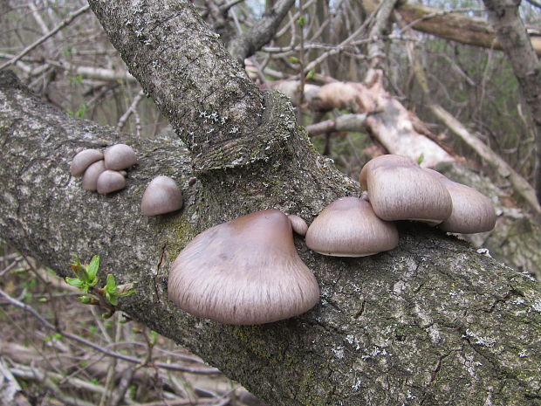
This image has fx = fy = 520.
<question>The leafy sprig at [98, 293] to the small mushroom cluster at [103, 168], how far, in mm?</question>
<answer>Close to 94 millimetres.</answer>
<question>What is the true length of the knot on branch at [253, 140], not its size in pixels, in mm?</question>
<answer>It comes to about 64 millimetres.</answer>
